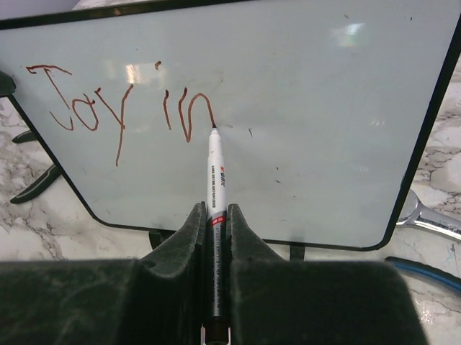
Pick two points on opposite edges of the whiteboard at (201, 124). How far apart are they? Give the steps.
Physical span ≈ 29.1 cm
Edge pixels: (29, 124), (421, 124)
Apparent span = 421 − 29 = 392 px
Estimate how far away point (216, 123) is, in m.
0.192
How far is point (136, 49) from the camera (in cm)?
16.9
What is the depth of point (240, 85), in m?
0.167
